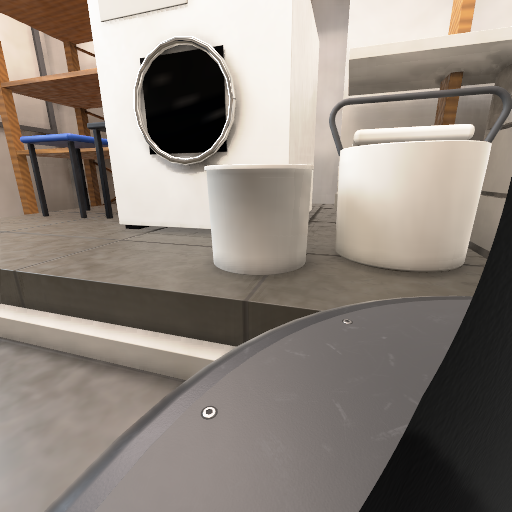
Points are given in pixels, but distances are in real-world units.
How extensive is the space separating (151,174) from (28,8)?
2027 mm

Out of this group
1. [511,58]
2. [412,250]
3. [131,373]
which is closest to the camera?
[131,373]

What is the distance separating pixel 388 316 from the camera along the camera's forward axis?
236mm

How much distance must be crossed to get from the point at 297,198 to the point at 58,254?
0.71 metres

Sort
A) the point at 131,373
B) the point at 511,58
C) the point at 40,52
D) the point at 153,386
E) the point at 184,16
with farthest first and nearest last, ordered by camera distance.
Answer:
the point at 40,52 > the point at 511,58 > the point at 184,16 > the point at 131,373 > the point at 153,386

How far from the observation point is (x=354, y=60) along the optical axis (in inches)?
43.85

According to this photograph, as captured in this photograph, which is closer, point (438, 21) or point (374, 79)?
point (374, 79)

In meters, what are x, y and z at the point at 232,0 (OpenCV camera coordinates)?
(-0.072, -0.782, 0.850)

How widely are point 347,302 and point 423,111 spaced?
1.65 metres

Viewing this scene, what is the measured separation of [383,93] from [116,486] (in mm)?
2026

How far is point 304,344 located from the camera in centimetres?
19.8

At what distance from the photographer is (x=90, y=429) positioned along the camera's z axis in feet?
1.42

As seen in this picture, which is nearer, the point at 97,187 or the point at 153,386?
the point at 153,386

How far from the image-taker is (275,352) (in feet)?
0.62

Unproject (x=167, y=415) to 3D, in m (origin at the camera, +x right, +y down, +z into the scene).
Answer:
(-0.045, 0.081, 0.141)

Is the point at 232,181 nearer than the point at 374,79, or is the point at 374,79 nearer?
the point at 232,181

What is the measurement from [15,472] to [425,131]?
1229 millimetres

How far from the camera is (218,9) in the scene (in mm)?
868

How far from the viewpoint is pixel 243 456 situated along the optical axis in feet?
0.39

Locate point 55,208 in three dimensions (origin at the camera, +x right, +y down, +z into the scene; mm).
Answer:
(-2130, -505, 2949)

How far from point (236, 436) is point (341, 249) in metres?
0.67

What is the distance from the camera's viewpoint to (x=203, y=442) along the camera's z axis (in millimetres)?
125

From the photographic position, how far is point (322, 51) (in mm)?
2057
